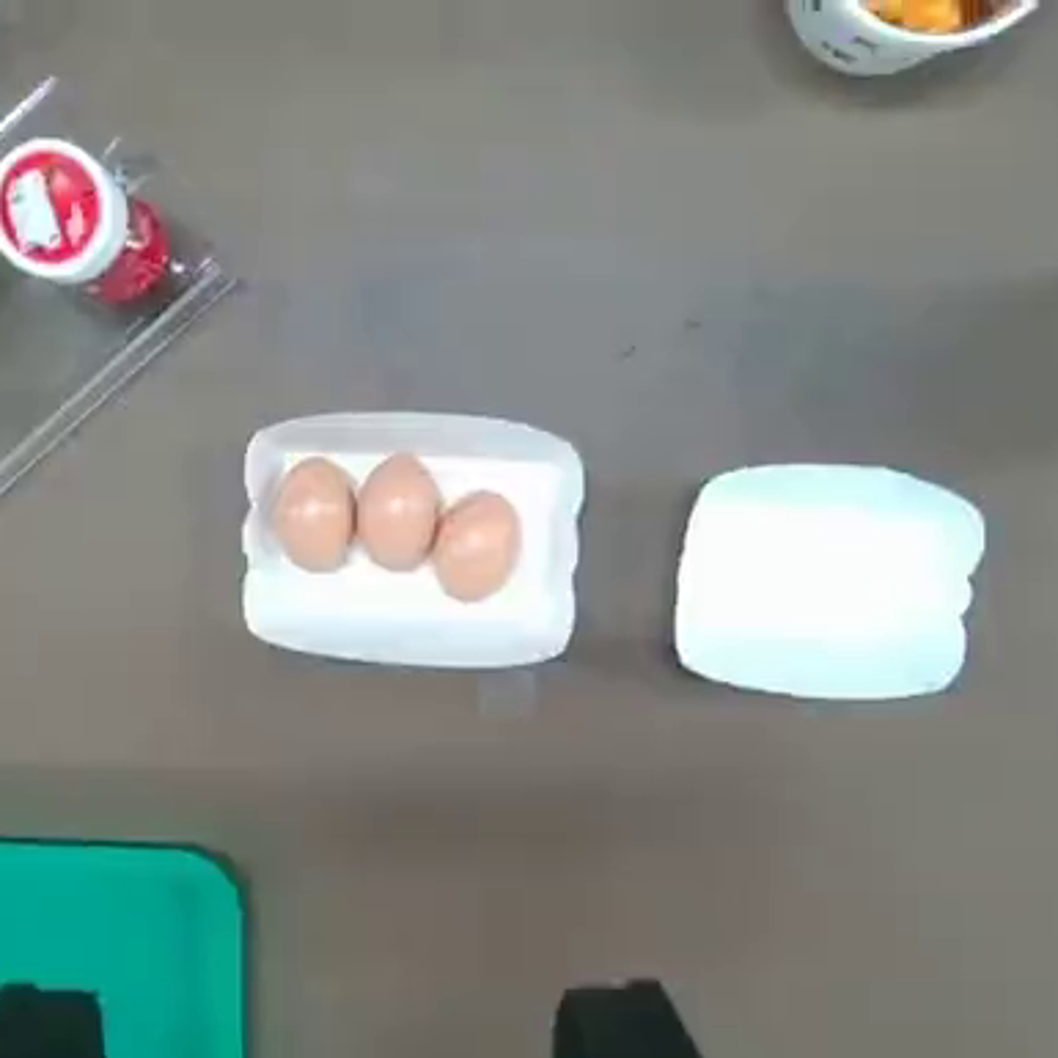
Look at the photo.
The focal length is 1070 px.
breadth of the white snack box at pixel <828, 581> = 14.5cm
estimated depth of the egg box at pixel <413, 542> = 54.1cm
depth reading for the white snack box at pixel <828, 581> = 53.9cm
